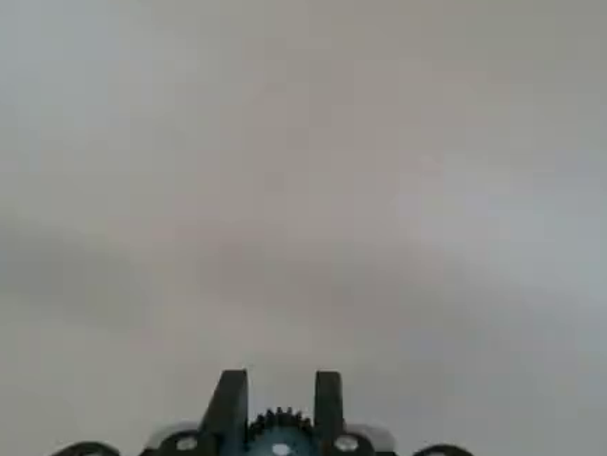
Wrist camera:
Can you see a gear? Return a boolean.
=> true
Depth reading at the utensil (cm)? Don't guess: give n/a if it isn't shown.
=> n/a
